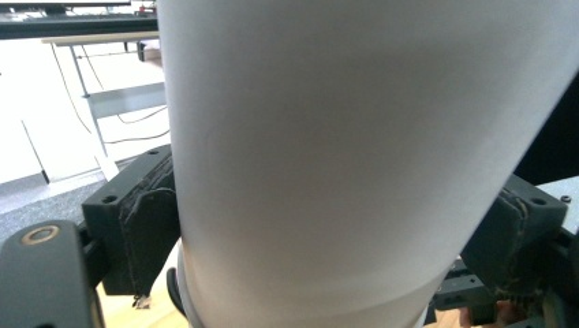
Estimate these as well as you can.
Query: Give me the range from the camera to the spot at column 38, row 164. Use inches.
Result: Depth: 58 in.
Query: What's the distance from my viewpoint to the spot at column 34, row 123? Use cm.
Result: About 170 cm from the camera.
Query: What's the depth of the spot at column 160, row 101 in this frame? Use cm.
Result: About 175 cm.
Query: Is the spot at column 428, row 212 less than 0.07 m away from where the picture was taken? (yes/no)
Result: yes
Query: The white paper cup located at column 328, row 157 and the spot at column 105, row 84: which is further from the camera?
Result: The spot at column 105, row 84 is further away.
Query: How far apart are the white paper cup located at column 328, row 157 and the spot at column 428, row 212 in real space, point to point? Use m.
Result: Close to 0.02 m.
